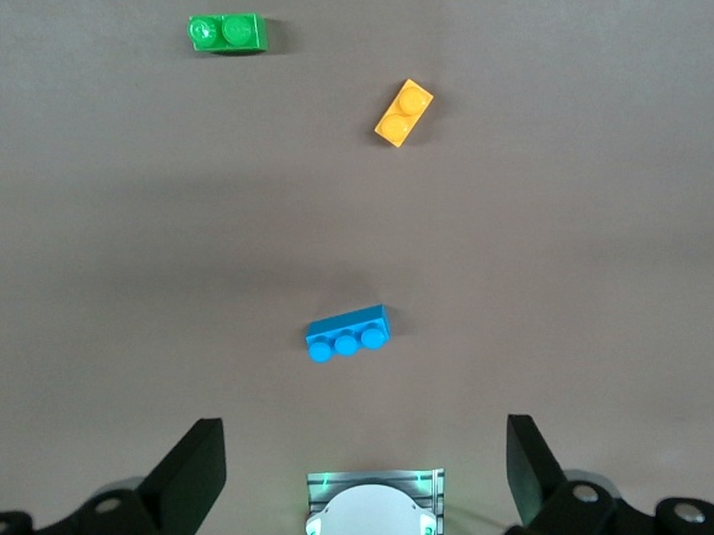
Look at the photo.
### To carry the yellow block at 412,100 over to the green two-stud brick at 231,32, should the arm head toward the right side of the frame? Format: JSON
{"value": "no"}

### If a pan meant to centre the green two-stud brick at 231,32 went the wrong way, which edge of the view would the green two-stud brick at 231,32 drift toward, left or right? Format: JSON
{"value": "left"}

